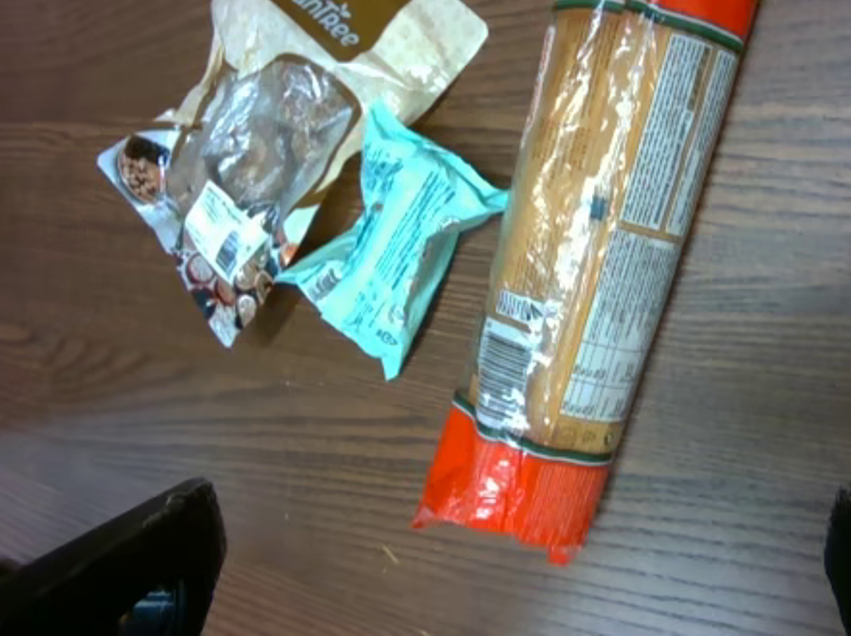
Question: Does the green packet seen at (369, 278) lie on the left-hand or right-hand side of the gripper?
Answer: left

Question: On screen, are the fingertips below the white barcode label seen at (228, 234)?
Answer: Yes.

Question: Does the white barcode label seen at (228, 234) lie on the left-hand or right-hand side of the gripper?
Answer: left

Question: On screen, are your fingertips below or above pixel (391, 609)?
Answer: The fingertips appear above pixel (391, 609) in the camera image.

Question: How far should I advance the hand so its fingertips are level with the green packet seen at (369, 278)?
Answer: The green packet seen at (369, 278): 21.5 centimeters.

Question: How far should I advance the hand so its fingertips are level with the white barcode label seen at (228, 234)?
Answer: 26.2 centimeters ahead.

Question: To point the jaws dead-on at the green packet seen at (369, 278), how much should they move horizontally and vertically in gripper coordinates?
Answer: To center the green packet seen at (369, 278) on the tool axis, the gripper moves 7.8 centimeters left and 5.6 centimeters down.

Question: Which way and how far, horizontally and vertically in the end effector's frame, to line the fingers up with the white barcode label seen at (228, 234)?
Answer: Move the gripper 16.8 centimeters left and 4.9 centimeters down.

